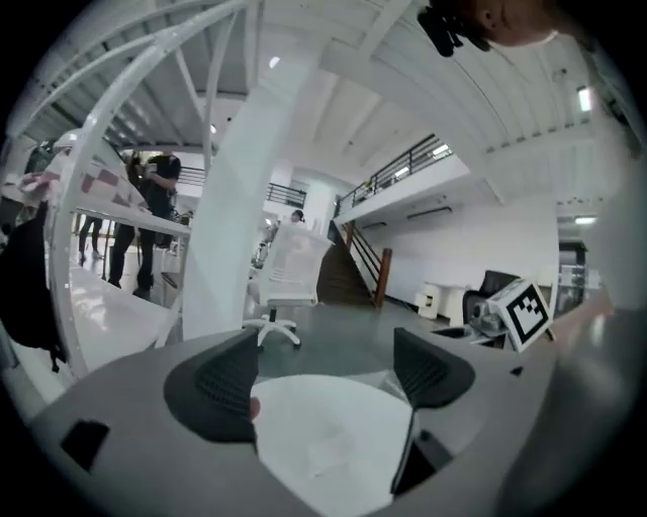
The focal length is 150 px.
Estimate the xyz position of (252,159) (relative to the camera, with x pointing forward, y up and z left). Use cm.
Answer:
(50.5, 39.0, 29.2)

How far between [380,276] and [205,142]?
3310 mm

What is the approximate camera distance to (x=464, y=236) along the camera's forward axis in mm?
2541

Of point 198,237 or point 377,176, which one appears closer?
point 198,237

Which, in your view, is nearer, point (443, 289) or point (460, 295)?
point (460, 295)

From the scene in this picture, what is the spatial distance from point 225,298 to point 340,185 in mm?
6459

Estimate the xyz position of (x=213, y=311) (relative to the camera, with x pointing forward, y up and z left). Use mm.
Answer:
(484, -205, 426)

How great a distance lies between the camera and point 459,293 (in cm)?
240.4

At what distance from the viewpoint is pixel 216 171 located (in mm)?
464

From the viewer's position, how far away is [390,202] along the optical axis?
10.326 feet

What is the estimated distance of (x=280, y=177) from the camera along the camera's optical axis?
541.3cm

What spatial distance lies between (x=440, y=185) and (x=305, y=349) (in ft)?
9.805

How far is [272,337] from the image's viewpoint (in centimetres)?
114.4

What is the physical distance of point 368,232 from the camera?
5903 millimetres

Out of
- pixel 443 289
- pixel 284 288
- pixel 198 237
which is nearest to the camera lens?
pixel 198 237

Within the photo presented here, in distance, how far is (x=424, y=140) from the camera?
91.98 inches

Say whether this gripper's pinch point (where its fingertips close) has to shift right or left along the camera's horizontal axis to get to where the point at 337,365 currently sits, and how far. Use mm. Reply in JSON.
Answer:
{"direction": "right", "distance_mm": 70}

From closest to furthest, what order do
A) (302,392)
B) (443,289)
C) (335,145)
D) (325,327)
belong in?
(302,392)
(325,327)
(443,289)
(335,145)

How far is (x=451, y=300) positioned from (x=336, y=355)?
302.8cm

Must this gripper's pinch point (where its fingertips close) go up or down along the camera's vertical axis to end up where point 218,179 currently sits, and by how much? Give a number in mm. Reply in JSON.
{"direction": "up", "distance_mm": 351}

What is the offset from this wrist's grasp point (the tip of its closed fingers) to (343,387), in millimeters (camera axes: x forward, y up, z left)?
(248, -320, -40)

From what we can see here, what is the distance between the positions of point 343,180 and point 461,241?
4.775 m

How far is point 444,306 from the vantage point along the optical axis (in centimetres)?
279.2

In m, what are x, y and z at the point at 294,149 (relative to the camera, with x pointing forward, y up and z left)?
(5.055, 4.129, 1.208)

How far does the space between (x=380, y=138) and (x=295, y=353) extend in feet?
18.840

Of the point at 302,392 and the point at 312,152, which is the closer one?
the point at 302,392

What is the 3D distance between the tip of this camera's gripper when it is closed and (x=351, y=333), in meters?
1.714
